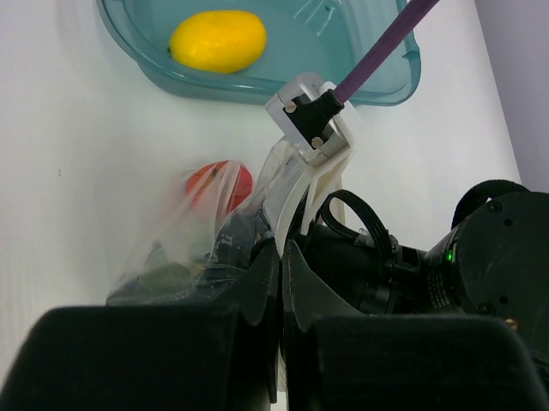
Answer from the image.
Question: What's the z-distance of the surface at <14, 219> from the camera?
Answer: about 10.7 inches

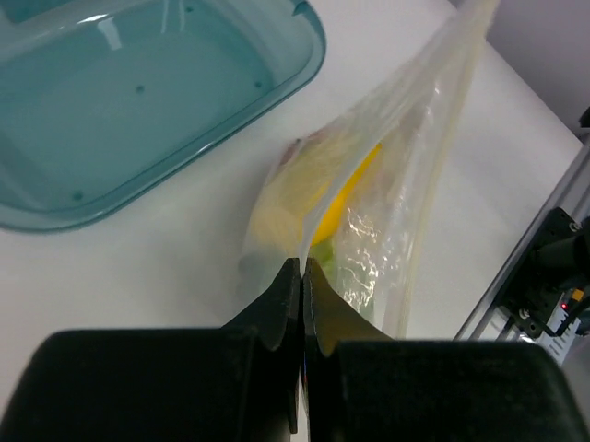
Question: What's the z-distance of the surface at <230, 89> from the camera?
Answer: about 16.7 inches

